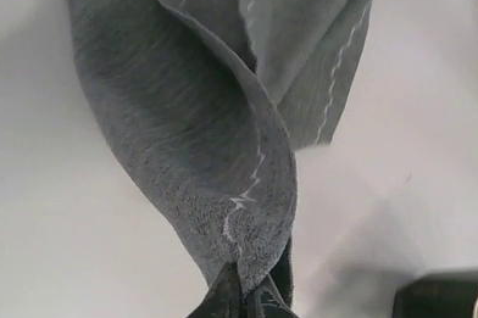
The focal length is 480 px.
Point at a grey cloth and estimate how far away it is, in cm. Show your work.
Location: (189, 84)
Edge pixels: (73, 42), (334, 126)
Apparent span = √((334 - 73)² + (126 - 42)²) = 274 px
Real span ≈ 22.5 cm
Depth = focal length × real span / apparent span = 480 × 22.5 / 274 = 39.4 cm
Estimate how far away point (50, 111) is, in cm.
34.8
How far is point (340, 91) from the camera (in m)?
0.429
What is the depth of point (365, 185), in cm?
43.5
